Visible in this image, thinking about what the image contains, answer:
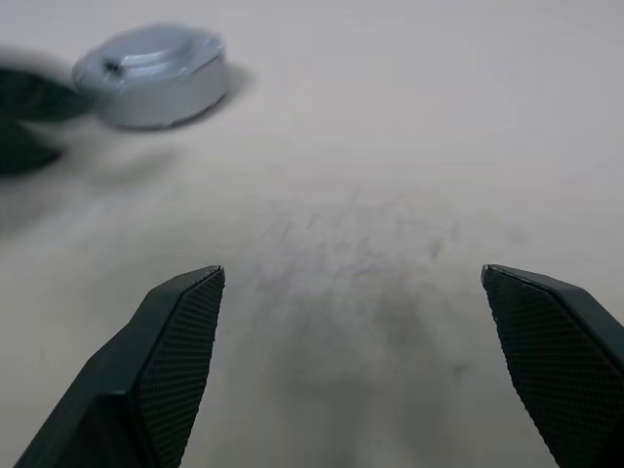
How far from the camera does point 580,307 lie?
2.79 inches

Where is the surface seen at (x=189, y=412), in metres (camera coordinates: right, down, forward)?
(-0.024, 0.034, 0.074)

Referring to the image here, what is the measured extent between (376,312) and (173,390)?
0.270ft

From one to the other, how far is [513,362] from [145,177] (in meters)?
0.19

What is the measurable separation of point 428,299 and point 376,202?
0.178ft

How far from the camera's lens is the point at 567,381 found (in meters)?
0.07

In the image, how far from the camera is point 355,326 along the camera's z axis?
132mm

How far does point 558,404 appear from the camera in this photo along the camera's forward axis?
0.07 metres

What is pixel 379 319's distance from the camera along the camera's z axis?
0.13 meters

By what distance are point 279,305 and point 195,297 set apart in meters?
0.06

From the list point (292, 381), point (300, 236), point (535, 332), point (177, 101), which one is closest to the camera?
point (535, 332)

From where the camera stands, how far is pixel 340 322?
13.3 cm

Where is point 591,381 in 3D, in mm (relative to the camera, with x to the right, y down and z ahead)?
(46, 24, 63)

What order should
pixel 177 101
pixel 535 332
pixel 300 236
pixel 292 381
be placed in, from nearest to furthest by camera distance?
pixel 535 332
pixel 292 381
pixel 300 236
pixel 177 101

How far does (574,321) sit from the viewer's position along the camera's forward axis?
0.224 ft

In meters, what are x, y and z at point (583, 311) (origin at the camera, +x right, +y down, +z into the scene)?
(0.049, 0.013, 0.070)

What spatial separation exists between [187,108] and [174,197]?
74mm

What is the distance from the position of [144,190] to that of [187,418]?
0.491 feet

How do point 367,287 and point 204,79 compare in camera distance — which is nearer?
point 367,287

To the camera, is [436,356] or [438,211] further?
[438,211]

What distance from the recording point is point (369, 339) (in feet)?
0.42

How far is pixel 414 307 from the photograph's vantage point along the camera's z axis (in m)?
0.13

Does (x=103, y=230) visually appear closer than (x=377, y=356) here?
No
